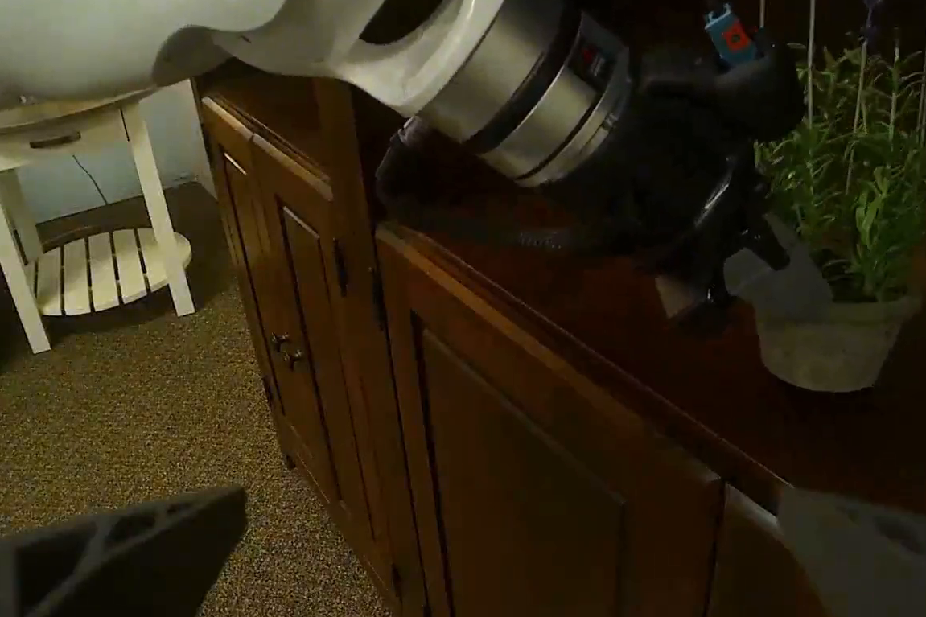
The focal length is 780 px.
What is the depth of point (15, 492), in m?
1.493
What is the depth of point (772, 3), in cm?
62.9
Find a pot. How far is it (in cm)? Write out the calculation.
Pixel: (837, 348)
Edge pixels: (761, 355), (895, 339)
Size in the image = √((895 − 761)² + (355 − 339)²) = 135 px
Physical size ≈ 7.2 cm
Distance from the camera = focal length × physical size ÷ size in the image = 780 × 7.2 ÷ 135 = 41.6 cm
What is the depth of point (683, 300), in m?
0.343
